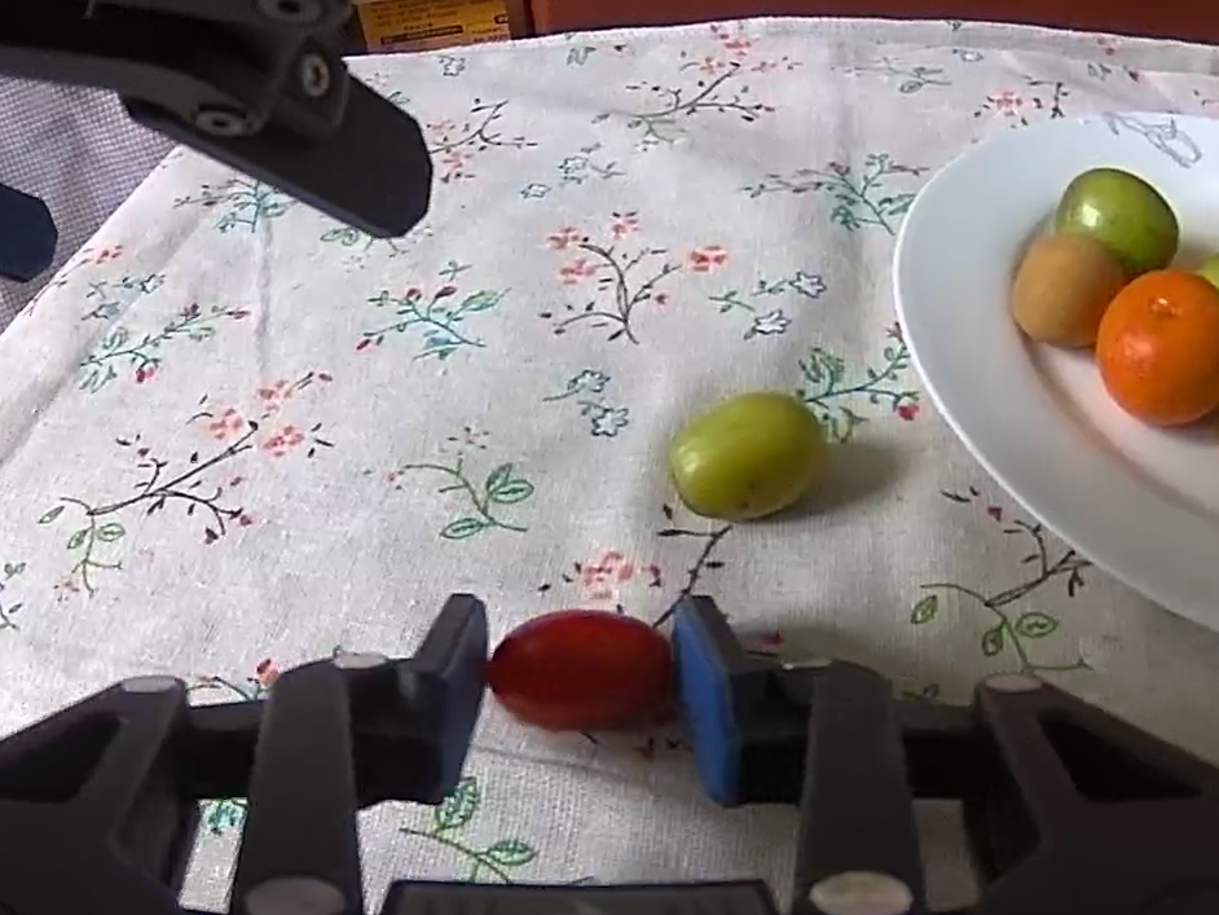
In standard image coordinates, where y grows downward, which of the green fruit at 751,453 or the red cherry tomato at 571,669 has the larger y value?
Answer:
the red cherry tomato
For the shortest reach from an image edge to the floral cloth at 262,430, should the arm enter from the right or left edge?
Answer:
left
